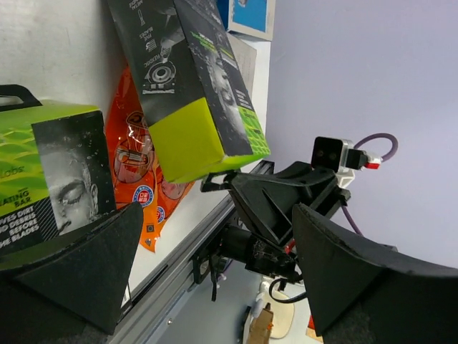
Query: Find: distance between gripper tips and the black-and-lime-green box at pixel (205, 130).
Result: Around 6.1 cm
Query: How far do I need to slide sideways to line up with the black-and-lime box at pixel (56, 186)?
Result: 9.7 cm to the left
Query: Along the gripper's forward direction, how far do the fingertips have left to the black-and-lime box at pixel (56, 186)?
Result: Around 1.7 cm
